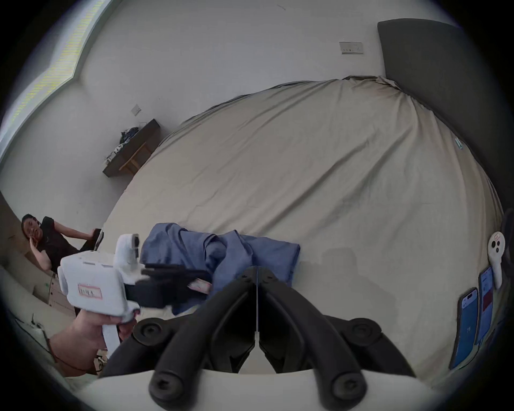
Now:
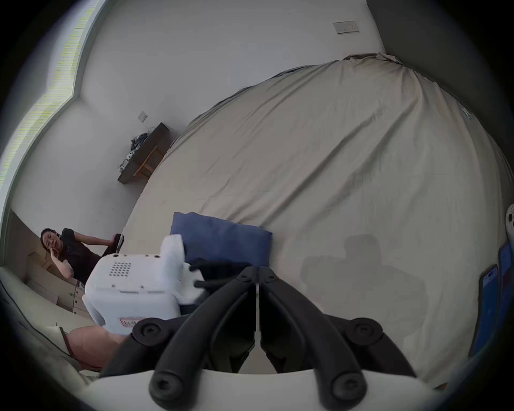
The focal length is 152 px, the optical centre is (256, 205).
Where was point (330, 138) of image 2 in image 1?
[322, 160]
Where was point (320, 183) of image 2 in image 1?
[310, 205]
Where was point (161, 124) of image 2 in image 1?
[154, 120]
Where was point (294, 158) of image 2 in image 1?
[285, 176]
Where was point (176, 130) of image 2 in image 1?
[167, 129]
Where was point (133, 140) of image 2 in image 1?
[123, 133]
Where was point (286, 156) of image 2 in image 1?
[277, 173]
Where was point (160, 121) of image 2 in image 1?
[153, 117]
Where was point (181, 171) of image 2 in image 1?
[168, 173]
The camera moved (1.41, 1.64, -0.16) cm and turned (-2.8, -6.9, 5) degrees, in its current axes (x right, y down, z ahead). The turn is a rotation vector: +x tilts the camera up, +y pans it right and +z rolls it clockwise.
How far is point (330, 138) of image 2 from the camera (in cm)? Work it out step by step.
Same point in image 1: (322, 160)
Lens distortion: too large to triangulate
Estimated depth: about 30.7 cm
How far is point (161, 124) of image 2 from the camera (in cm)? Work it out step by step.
Same point in image 1: (154, 120)
Lens distortion: too large to triangulate
Estimated depth: about 140.0 cm
